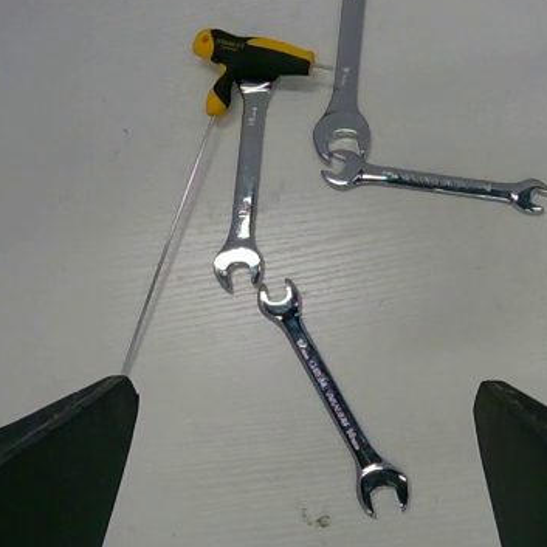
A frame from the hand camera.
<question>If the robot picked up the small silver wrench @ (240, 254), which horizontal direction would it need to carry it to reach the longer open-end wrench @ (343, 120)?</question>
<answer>right</answer>
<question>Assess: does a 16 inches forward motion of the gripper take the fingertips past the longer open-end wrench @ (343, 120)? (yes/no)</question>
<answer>Yes</answer>
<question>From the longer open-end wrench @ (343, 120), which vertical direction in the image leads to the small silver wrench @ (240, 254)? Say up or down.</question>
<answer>down</answer>
